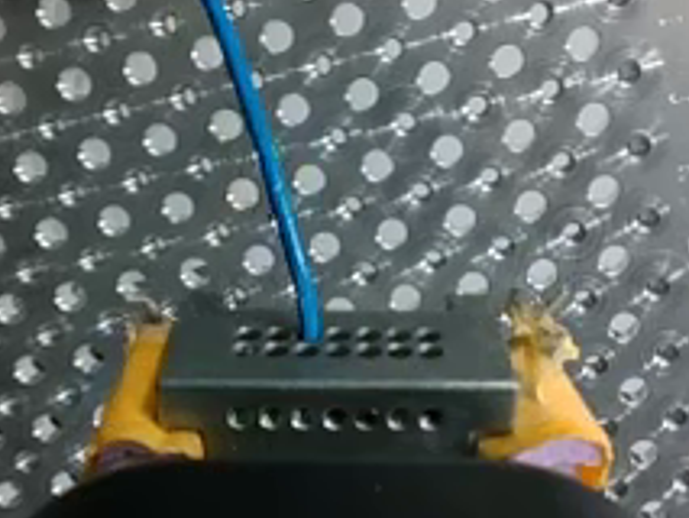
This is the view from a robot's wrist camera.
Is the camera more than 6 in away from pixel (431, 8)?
yep
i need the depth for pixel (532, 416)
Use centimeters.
roughly 12.0 cm
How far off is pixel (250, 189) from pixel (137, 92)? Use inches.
roughly 1.7 in
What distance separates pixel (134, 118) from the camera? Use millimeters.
roughly 282 mm
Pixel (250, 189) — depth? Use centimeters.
roughly 28.4 cm
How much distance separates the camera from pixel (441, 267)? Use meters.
roughly 0.283 m
